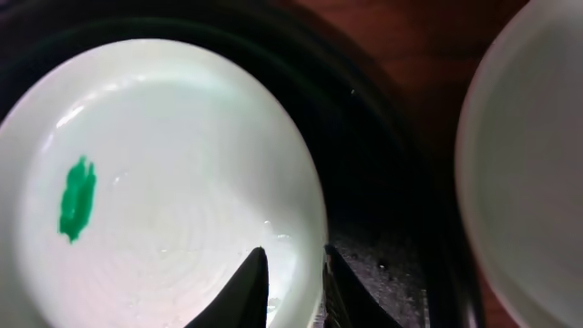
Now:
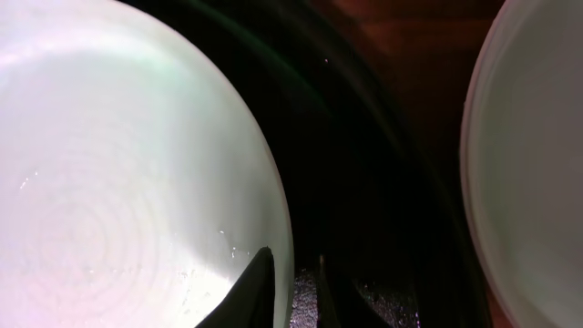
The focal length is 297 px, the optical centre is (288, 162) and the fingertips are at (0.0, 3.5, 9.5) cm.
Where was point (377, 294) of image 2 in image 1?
[391, 275]
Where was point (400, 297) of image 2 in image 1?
[410, 278]
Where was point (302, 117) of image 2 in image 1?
[333, 133]
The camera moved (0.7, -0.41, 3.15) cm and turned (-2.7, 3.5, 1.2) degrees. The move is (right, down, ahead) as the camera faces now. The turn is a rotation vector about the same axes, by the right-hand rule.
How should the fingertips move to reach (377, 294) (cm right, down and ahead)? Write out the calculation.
Match in image 1: (391, 275)
Lens distortion: small
With the camera's turn undone = (391, 275) rotated by (2.7, -3.5, -1.2) degrees = (372, 255)
Parallax in y = 255 − 294 = -39 px
Pixels from centre = 255 − 162 = 93 px
Depth = (focal length × move down − pixels from centre × move ahead) / parallax = (297 × (-0.41) − 93 × 3.15) / (-39) = (-121.77 − 292.95) / (-39) = -414.72 / (-39) = 10.6 cm
Right of the camera = (x − centre x) × depth / focal length = (377 − 288) × 10.6 / 297 = 3.2 cm
Down from the camera = (y − centre y) × depth / focal length = (294 − 162) × 10.6 / 297 = 4.7 cm
From the fingertips = (right, down, depth) − fingertips = (3.2, 4.7, 10.6) − (0.0, 3.5, 9.5) = (3.2, 1.2, 1.1) cm
Between the fingers? maybe
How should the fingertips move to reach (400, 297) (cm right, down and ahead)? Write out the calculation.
Match in image 1: (410, 278)
Lens distortion: small
With the camera's turn undone = (410, 278) rotated by (2.7, -3.5, -1.2) degrees = (390, 257)
Parallax in y = 257 − 297 = -40 px
Pixels from centre = 257 − 162 = 95 px
Depth = (focal length × move down − pixels from centre × move ahead) / parallax = (297 × (-0.41) − 95 × 3.15) / (-40) = (-121.77 − 299.25) / (-40) = -421.02 / (-40) = 10.5 cm
Right of the camera = (x − centre x) × depth / focal length = (400 − 288) × 10.5 / 297 = 4.0 cm
Down from the camera = (y − centre y) × depth / focal length = (297 − 162) × 10.5 / 297 = 4.8 cm
From the fingertips = (right, down, depth) − fingertips = (4.0, 4.8, 10.5) − (0.0, 3.5, 9.5) = (4.0, 1.3, 1.0) cm
Between the fingers? maybe
